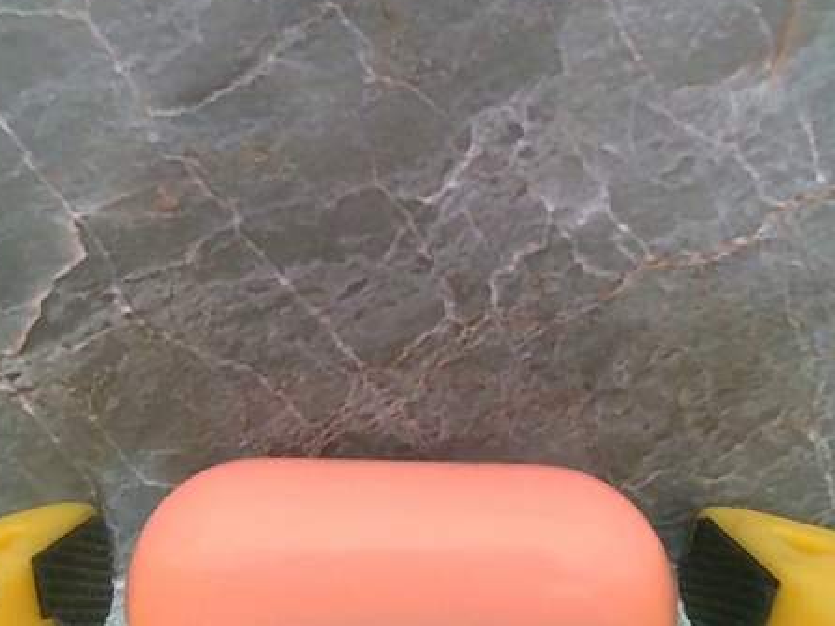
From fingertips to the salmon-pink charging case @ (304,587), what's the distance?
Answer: 25 millimetres.
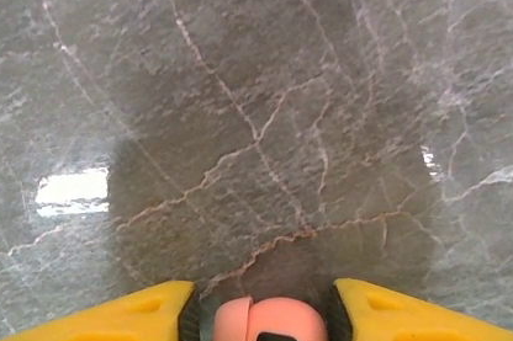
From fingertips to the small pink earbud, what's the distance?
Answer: 11 millimetres.
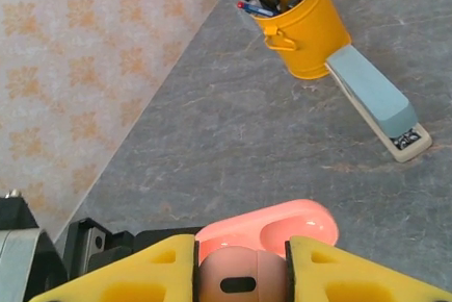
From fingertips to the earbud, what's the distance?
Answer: 11 millimetres.
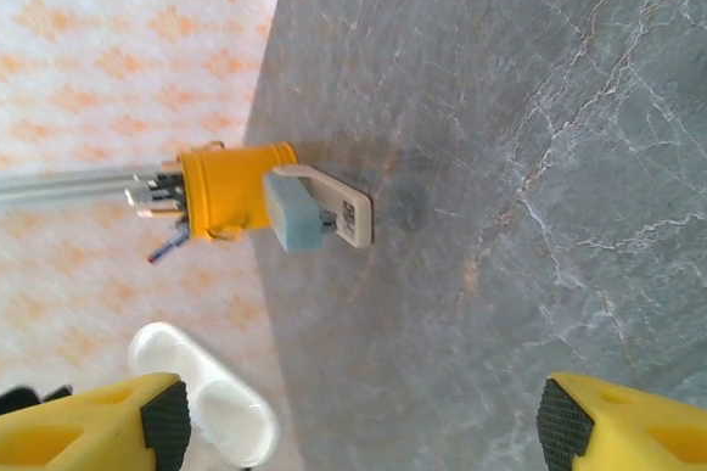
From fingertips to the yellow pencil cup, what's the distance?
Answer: 403 millimetres.
